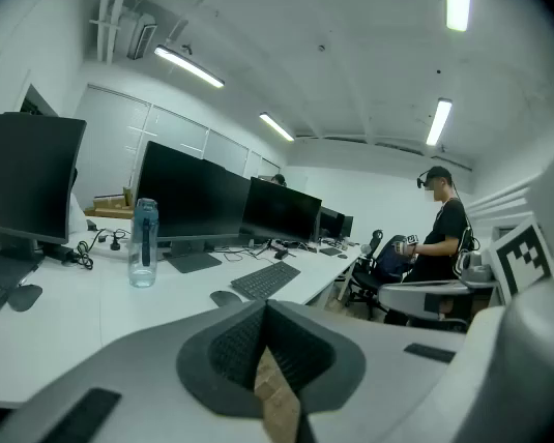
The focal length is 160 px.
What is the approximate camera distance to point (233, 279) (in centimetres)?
57.3

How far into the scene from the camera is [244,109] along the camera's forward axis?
3215mm

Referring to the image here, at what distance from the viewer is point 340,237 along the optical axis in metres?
2.21

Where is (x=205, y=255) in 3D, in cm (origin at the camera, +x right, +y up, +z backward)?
(-34.5, -16.4, -70.0)

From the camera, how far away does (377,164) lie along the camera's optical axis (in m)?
3.75

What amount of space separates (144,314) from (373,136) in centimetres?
491.6

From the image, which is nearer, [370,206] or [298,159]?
[370,206]

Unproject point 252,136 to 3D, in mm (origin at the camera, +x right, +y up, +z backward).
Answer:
(-596, 2161, -3626)

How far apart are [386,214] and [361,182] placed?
1048 mm

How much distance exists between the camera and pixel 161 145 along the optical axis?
375mm

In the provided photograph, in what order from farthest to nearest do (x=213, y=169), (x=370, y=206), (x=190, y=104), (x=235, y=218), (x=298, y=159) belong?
(x=298, y=159) → (x=370, y=206) → (x=190, y=104) → (x=235, y=218) → (x=213, y=169)

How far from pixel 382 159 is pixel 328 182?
5.310 feet

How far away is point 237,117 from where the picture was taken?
10.354ft

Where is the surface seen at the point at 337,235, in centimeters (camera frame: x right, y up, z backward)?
(87.7, -20.1, -222.0)

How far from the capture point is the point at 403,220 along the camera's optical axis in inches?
132.37

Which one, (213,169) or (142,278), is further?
(213,169)

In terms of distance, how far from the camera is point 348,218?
2.14 metres

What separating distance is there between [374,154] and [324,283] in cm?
444.5

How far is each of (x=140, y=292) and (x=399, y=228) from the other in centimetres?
459.2

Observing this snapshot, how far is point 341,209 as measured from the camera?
13.414ft

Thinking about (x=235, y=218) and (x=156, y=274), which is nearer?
(x=156, y=274)

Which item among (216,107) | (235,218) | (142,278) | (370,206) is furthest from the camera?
(370,206)

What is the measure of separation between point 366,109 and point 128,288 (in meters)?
4.20
